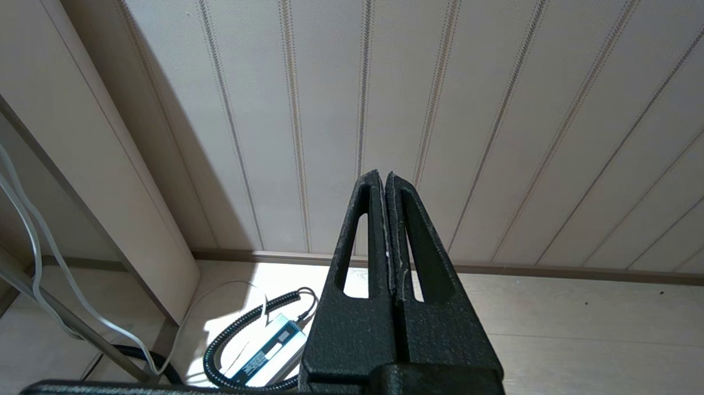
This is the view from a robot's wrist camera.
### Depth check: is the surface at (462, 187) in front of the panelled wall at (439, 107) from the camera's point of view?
No.

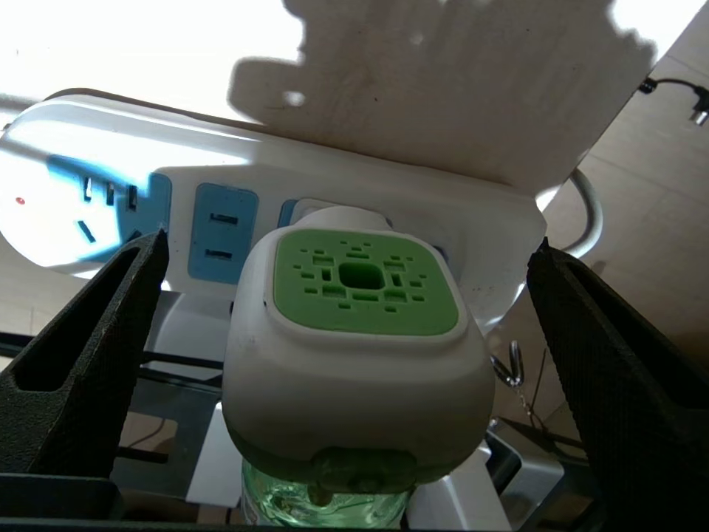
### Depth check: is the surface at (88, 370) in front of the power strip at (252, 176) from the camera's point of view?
Yes.

